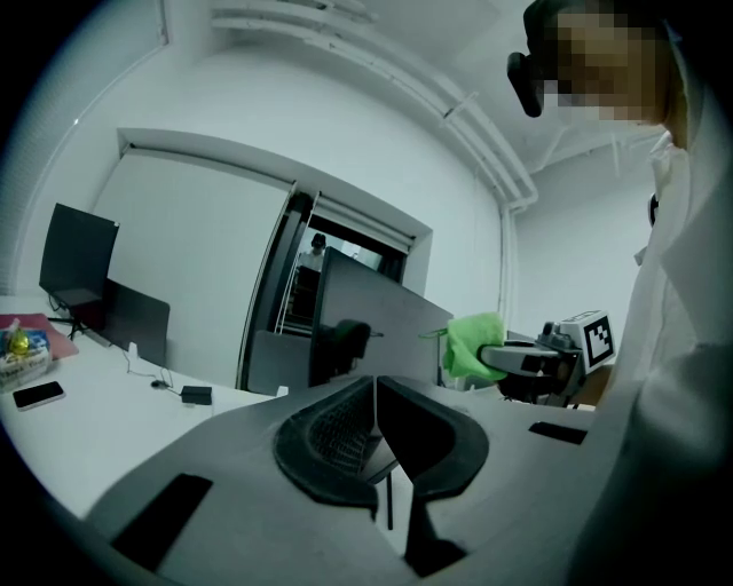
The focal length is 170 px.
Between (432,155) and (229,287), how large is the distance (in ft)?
5.49

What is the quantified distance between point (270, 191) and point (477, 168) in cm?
195.4

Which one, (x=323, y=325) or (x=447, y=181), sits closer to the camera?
(x=323, y=325)

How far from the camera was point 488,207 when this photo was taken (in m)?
1.53

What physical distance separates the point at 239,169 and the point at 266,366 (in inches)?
39.29

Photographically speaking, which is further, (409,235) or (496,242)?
(496,242)

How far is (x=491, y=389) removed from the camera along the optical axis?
3.594 ft

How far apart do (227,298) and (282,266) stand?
321 mm

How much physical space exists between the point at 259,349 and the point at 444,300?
3.404 ft

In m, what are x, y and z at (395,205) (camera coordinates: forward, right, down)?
(0.928, 0.138, -0.500)

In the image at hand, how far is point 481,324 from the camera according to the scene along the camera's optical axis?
0.663 feet

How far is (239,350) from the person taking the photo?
2.285ft

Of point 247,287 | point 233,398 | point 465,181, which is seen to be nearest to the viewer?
point 233,398

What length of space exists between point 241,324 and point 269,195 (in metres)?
0.67

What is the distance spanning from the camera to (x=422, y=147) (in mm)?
1110

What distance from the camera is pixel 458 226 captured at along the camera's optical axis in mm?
1209

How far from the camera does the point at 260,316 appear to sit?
807mm

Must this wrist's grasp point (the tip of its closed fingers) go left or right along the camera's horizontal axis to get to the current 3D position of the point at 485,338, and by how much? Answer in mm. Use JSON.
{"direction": "right", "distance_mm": 139}

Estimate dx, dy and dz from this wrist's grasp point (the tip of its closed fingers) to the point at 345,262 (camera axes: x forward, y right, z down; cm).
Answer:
(11.4, -4.3, -9.2)

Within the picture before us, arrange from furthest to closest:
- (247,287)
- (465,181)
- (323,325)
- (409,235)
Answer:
(465,181)
(409,235)
(247,287)
(323,325)

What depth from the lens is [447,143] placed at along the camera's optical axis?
1300 millimetres

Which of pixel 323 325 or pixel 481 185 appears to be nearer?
pixel 323 325

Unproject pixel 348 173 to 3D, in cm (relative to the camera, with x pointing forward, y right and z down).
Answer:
(80.3, -12.1, -62.8)

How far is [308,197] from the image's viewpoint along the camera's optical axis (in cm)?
93.5

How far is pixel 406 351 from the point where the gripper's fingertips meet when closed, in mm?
230

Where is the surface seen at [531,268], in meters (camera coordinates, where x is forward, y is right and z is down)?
(1.474, 1.739, -0.259)

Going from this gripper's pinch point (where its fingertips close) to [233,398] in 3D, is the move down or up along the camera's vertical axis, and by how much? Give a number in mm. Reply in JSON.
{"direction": "down", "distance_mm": 313}
